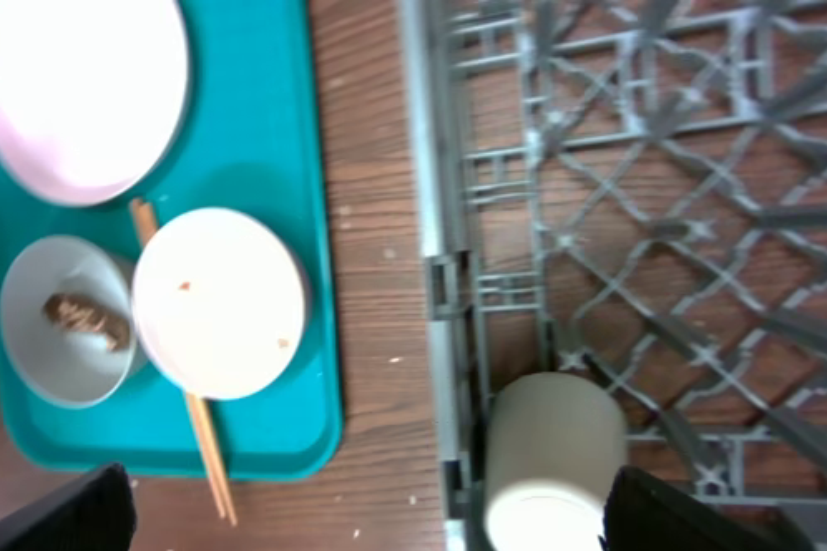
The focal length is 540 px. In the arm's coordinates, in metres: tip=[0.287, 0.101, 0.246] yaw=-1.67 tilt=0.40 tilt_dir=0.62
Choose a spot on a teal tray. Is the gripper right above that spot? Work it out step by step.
Teal tray: pixel (241, 165)
Where the gripper would land: (468, 322)
Error right in the picture ≈ -0.165 m
Error up in the picture ≈ 0.088 m
Picture right, in the arm's axes = (cos(yaw), sin(yaw)) = (cos(-1.67), sin(-1.67)) = (-0.099, -0.995)
Picture up, in the arm's axes = (-sin(yaw), cos(yaw)) = (0.995, -0.099)
Move = error right × picture right + error up × picture up = -0.165 × (-0.099, -0.995) + 0.088 × (0.995, -0.099) = (0.104, 0.155) m
Goal = tip + move = (0.287, 0.101) + (0.104, 0.155) = (0.391, 0.256) m
Length of the move = √(0.104² + 0.155²) = 0.187 m
Lined up (within 0.02 m)? 0.187 ≥ 0.02, so no
